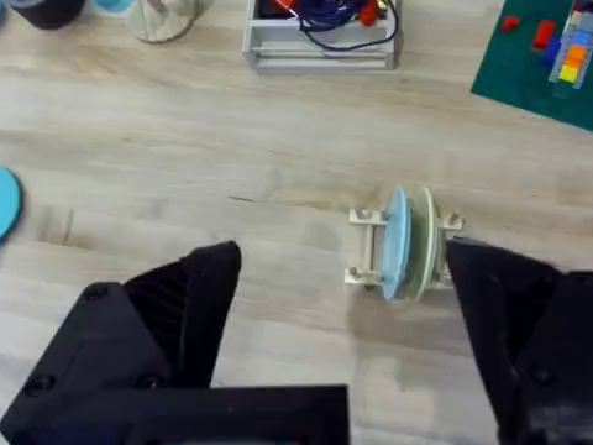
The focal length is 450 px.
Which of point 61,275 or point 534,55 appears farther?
point 61,275

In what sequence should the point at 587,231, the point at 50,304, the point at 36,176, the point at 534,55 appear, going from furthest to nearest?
the point at 36,176 > the point at 50,304 > the point at 534,55 > the point at 587,231

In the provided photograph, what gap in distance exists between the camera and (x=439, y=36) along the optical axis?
0.552 metres

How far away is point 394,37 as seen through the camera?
51.4cm

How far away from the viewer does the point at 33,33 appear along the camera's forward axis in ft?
2.204

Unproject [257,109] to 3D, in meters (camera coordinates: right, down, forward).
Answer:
(-0.048, -0.144, 0.580)

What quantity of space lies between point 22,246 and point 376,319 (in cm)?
45.0

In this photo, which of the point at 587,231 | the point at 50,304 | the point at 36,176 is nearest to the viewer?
the point at 587,231

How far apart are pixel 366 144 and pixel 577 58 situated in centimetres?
24.2

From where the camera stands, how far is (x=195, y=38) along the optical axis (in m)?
0.619

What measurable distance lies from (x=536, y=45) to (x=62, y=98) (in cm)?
61.4

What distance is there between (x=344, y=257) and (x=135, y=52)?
1.315 ft

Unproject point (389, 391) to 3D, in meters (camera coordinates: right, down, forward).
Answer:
(0.100, 0.181, 0.481)

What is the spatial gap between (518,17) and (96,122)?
1.825 ft

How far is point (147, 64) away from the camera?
0.625 metres

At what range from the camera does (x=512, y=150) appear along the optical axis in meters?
0.505

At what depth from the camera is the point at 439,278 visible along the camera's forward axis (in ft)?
1.577

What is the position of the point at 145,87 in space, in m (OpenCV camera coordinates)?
(-0.199, -0.180, 0.619)

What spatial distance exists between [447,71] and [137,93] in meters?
0.403

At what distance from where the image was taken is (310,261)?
0.526 metres

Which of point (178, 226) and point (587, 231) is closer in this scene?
point (587, 231)

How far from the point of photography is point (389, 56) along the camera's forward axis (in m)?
0.525

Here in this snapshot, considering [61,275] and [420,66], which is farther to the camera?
[61,275]
